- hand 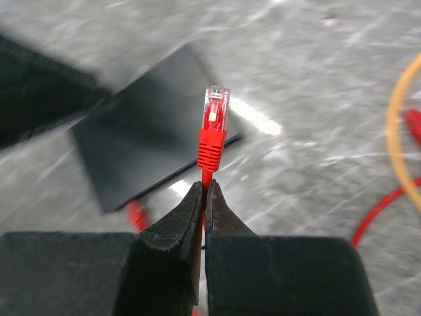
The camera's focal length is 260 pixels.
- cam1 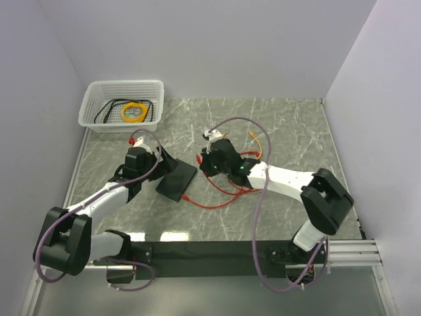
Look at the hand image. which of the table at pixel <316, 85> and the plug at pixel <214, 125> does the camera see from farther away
The table is more distant.
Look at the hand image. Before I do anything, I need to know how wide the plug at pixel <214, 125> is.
Close to 1.3 centimetres.
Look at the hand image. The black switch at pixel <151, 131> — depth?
Around 24.3 centimetres.
